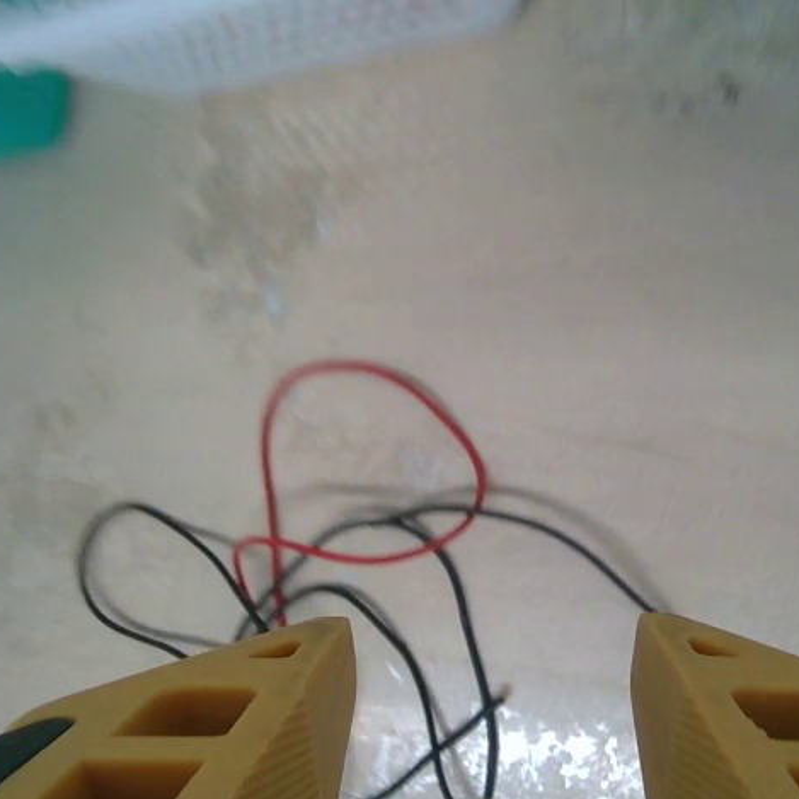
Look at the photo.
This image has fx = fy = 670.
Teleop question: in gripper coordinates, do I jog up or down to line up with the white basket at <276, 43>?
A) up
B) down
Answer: A
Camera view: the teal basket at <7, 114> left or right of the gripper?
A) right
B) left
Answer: B
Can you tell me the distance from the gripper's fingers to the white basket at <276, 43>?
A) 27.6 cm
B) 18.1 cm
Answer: A
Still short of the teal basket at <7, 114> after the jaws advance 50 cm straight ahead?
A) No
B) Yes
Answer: A
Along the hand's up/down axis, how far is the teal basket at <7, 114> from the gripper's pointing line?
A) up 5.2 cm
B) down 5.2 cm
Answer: A
